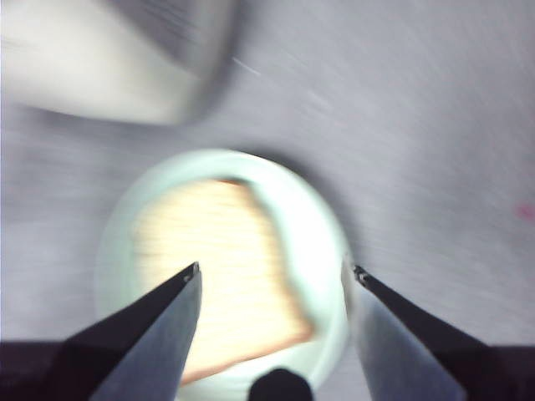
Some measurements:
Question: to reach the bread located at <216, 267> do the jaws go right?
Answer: Nope

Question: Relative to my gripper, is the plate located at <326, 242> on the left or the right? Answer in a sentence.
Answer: To grasp the plate located at <326, 242>, the jaws have to slide right.

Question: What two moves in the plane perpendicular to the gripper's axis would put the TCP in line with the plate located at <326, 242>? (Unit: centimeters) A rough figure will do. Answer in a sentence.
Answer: The alignment correction needed for the plate located at <326, 242> in the end effector's frame is 4 centimeters to the right and 6 centimeters down.

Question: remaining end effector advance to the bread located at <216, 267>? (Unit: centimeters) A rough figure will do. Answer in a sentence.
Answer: Depth-wise, along the approach, the bread located at <216, 267> lies in front of the fingers by 14 centimeters.

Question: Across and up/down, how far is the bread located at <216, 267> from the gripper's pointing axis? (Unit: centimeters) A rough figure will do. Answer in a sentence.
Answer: The sideways and vertical offset from the gripper's axis to the bread located at <216, 267> is 4 centimeters to the left and 8 centimeters down.

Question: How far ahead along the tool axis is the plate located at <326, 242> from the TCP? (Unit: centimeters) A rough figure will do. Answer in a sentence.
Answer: The fingertips would draw level with the plate located at <326, 242> after a forward move of 13 centimeters.

